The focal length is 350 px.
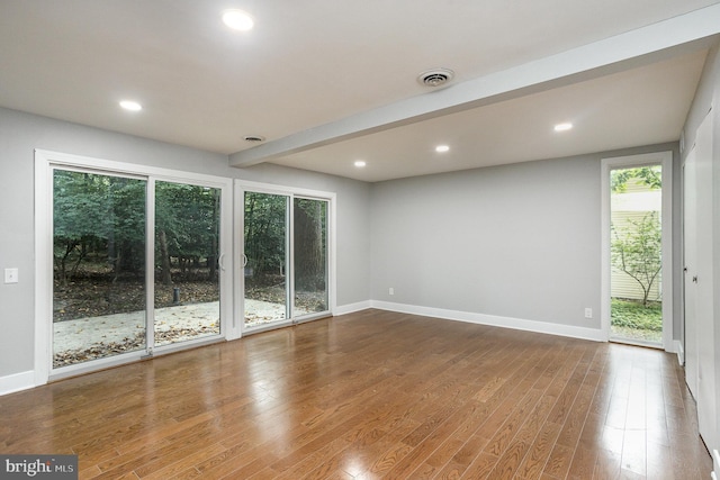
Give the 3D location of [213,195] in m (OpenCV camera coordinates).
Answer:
(-1.90, -0.58, 4.55)

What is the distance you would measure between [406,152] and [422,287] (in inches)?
103

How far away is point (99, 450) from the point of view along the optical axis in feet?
7.15

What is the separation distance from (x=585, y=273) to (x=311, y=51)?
440 cm

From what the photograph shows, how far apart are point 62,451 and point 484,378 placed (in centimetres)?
322

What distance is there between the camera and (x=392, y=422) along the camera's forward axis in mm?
2510

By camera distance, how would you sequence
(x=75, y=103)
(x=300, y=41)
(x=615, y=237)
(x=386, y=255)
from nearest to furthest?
(x=300, y=41)
(x=75, y=103)
(x=615, y=237)
(x=386, y=255)

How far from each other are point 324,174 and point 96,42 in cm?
407

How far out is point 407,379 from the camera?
3297 mm

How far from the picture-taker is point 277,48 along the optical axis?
208cm

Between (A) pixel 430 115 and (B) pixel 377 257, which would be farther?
(B) pixel 377 257

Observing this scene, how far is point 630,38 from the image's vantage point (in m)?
1.90

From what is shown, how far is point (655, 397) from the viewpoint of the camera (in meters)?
2.89

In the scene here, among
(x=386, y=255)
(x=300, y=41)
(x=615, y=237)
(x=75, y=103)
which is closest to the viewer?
(x=300, y=41)

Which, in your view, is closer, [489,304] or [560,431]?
[560,431]

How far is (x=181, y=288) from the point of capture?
425 cm

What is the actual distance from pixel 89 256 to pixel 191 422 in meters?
2.16

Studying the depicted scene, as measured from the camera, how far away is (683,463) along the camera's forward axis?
6.66 ft

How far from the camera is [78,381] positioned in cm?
329

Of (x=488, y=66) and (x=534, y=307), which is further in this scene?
(x=534, y=307)

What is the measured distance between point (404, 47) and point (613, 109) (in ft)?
6.99

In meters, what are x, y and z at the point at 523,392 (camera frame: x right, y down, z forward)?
(1.39, 1.30, 2.99)

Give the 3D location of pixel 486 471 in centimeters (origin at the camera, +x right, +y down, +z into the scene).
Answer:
(71, 130, 197)
